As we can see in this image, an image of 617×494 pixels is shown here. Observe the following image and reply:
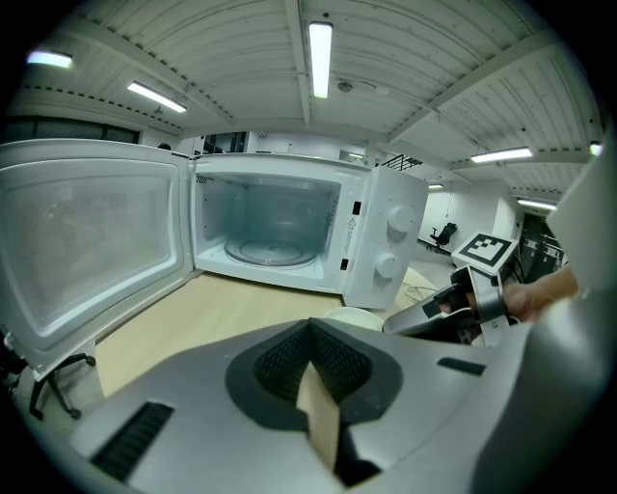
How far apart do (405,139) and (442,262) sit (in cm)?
360.9

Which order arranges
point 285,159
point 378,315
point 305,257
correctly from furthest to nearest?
1. point 305,257
2. point 378,315
3. point 285,159

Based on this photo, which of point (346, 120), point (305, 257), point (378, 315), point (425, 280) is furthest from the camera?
point (346, 120)

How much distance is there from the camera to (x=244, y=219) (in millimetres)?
495

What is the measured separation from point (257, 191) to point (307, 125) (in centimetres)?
340.4

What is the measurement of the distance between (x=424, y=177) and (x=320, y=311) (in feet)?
20.078

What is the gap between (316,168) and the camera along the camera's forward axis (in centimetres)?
22.2

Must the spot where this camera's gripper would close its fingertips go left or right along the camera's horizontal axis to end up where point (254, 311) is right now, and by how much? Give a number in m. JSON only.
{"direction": "left", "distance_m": 0.101}

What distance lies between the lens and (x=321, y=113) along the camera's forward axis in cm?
240.3

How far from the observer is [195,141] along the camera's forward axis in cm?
322.0

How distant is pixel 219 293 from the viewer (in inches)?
10.15

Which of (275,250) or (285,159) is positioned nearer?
(285,159)

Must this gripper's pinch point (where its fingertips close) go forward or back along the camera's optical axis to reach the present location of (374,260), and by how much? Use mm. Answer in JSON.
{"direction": "forward", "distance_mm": 118}

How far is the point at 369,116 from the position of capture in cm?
217.7

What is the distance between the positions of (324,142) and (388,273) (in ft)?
18.183

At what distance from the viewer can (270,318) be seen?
225 millimetres

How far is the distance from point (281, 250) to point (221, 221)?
192 millimetres

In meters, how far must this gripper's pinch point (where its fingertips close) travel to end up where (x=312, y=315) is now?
0.152

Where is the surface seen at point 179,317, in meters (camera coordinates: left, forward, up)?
(0.206, 0.177, -0.114)

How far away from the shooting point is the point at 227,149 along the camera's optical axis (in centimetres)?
463.3

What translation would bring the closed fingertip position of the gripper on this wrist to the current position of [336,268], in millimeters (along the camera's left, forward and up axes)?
(-47, 161, 13)

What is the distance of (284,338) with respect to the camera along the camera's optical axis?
0.248ft

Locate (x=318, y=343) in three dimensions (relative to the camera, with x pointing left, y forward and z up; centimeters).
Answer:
(-0.8, 8.9, -6.5)

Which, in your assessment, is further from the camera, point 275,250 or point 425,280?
point 425,280

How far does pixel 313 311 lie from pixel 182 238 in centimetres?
29.6

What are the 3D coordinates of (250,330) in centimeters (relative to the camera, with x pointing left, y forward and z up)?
(8.6, 19.5, -12.6)
